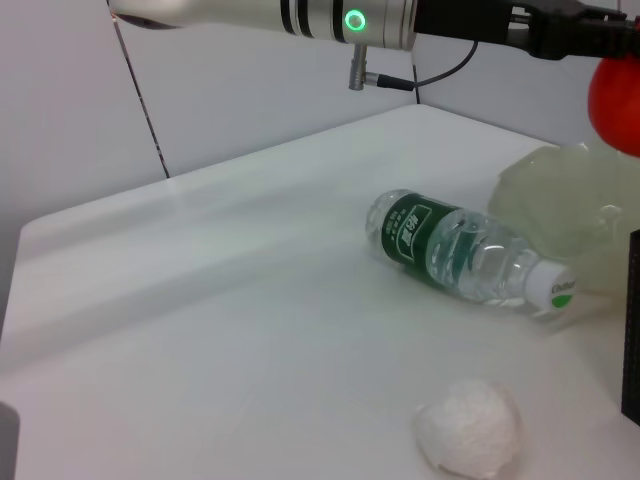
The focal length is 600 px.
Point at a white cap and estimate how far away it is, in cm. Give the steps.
Location: (550, 287)
Opposite edges: (542, 310), (558, 263)
Size in pixels = √((558 − 542)² + (310 − 263)²) = 50 px
True size ≈ 3.2 cm
Distance = focal length × true size ÷ size in pixels = 600 × 3.2 ÷ 50 = 38.4 cm
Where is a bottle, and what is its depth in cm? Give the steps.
Location: (463, 249)
Opposite edges: (454, 294), (486, 215)
Size in pixels = √((486 − 454)² + (294 − 215)²) = 85 px
True size ≈ 6.3 cm
Distance = focal length × true size ÷ size in pixels = 600 × 6.3 ÷ 85 = 44.5 cm
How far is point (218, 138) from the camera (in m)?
0.87
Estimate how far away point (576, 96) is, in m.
0.63
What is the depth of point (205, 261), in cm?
59.8
